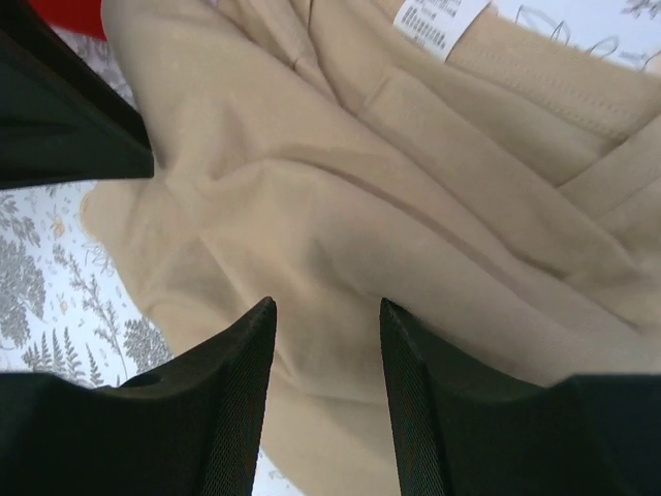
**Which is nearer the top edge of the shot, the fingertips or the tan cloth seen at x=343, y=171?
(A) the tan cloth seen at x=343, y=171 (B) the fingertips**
(A)

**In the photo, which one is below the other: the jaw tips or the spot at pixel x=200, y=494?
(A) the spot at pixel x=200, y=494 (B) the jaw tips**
(A)

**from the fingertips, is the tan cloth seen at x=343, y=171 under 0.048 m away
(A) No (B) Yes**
(A)

